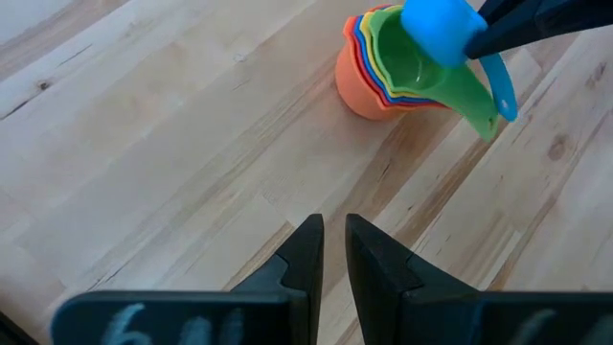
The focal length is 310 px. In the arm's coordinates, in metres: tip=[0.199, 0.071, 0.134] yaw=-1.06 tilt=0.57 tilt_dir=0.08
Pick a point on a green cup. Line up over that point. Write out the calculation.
Green cup: at (422, 72)
Where the gripper would land: (274, 227)
Gap right in the image: about 0.107 m
Gap up in the image: about 0.121 m
Image right, in the arm's axes = (cos(yaw), sin(yaw)) = (cos(-1.06), sin(-1.06)) = (0.489, -0.872)
Image up, in the arm's axes = (-sin(yaw), cos(yaw)) = (0.872, 0.489)
Move = gap right * image right + gap up * image up = 0.107 * (0.489, -0.872) + 0.121 * (0.872, 0.489) = (0.158, -0.034) m
New position = tip + move = (0.199, 0.071) + (0.158, -0.034) = (0.357, 0.037) m
Distance to move = sqrt(0.158^2 + (-0.034)^2) = 0.162 m
Lined up before the move (within 0.02 m)? 0.162 >= 0.02, so no
